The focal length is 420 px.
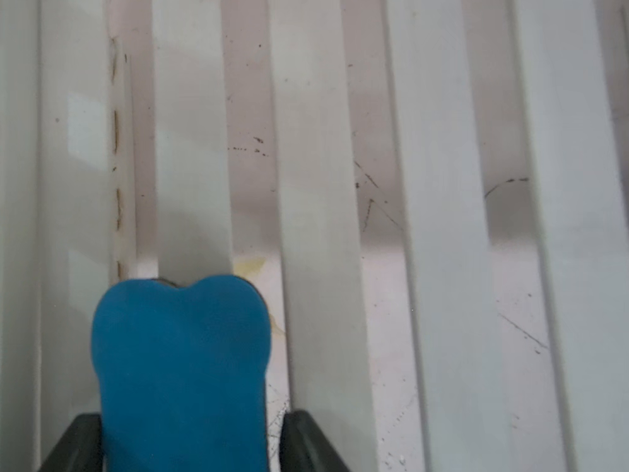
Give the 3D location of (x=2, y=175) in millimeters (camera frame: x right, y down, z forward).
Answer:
(-71, -13, 83)

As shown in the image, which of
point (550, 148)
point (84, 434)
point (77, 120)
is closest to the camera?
point (84, 434)

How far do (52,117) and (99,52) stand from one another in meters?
0.02

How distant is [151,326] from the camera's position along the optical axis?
85 millimetres

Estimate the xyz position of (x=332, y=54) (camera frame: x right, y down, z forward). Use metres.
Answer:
(0.004, -0.045, 0.114)

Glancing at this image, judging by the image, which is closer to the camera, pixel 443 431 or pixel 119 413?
pixel 119 413

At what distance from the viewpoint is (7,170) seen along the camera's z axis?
0.08m

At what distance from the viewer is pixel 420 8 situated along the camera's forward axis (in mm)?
118

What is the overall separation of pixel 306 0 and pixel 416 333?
0.274 feet

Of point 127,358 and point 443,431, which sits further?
point 443,431

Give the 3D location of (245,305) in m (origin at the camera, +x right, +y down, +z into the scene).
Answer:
(-0.015, 0.013, 0.089)

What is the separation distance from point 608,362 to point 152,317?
10.3 cm

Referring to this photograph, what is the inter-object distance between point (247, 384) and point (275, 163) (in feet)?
0.17

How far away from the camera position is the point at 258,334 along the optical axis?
8.9 cm

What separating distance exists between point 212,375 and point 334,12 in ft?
0.29

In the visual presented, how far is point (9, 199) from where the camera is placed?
85mm

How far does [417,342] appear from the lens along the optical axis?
0.379ft

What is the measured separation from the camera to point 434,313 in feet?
0.38

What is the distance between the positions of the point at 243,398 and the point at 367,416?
37 millimetres

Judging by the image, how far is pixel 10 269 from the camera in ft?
0.28

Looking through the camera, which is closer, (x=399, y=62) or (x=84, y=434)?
(x=84, y=434)

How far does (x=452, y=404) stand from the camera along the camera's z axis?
0.377ft

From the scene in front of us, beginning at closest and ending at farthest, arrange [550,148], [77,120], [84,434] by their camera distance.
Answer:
1. [84,434]
2. [77,120]
3. [550,148]
